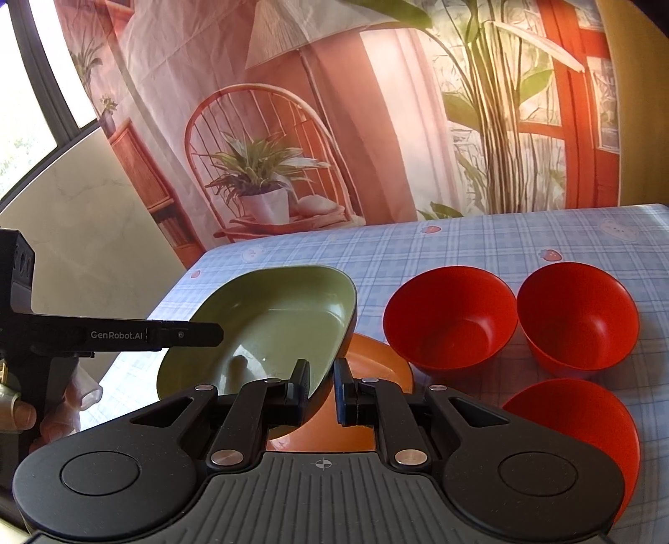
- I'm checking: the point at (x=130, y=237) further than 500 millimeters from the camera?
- Yes
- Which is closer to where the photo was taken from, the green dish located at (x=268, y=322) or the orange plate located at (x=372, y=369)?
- The green dish
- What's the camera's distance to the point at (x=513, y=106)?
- 338 millimeters
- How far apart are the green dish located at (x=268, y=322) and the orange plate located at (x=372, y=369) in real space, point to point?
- 109 millimeters
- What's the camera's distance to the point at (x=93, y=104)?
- 677 millimeters
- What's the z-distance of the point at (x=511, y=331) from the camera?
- 205 millimeters
